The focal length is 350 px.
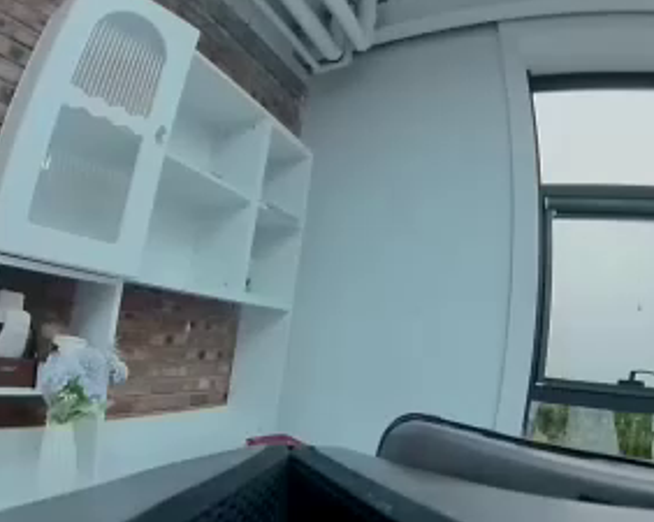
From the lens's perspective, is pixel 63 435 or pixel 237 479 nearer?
pixel 237 479

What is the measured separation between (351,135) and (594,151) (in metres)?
1.12

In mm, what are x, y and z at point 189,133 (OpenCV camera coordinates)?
(-467, -449, 1116)

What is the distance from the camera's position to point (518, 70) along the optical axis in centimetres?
140.9

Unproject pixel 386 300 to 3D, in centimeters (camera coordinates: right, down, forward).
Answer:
(24.2, 15.9, 142.2)

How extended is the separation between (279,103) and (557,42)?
1366mm

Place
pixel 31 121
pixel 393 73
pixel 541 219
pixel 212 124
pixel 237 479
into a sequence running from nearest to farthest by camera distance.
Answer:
pixel 237 479 < pixel 31 121 < pixel 212 124 < pixel 541 219 < pixel 393 73

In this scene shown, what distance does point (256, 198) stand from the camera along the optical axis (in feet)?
3.62

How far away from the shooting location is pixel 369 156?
1.62 m

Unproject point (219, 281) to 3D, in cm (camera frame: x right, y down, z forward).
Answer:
(-34.5, 6.6, 108.5)

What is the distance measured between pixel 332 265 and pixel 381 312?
0.30 m

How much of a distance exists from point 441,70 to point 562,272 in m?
1.07

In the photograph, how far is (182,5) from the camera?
1.12m

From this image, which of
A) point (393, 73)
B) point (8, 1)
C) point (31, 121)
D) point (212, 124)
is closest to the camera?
point (31, 121)

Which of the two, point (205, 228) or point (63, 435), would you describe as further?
point (205, 228)

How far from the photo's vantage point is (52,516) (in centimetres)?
4.8

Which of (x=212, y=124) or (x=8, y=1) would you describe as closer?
(x=8, y=1)

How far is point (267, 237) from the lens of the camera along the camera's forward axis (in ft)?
4.45

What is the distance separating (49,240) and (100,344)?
26.4 cm

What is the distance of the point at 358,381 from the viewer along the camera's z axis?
4.523ft

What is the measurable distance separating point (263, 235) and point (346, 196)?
0.47 metres

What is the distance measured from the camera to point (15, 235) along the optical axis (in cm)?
47.4

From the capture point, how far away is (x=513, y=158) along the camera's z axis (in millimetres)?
1346
